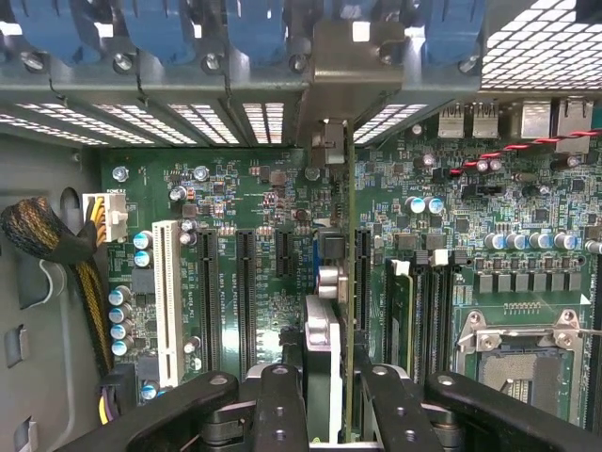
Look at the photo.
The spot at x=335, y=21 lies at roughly 84 mm from the camera.
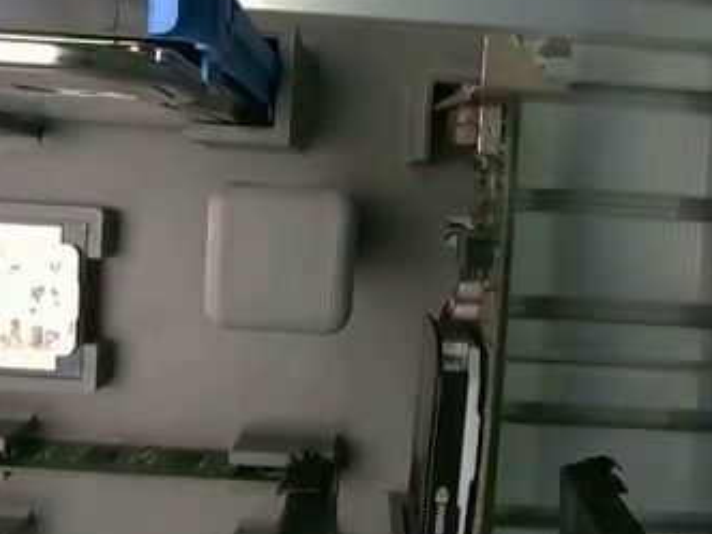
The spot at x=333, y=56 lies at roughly 300 mm from the camera.
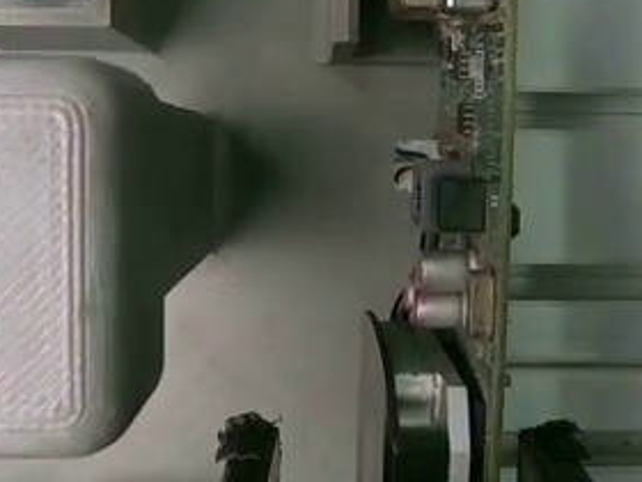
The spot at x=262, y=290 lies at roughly 204 mm from the camera.
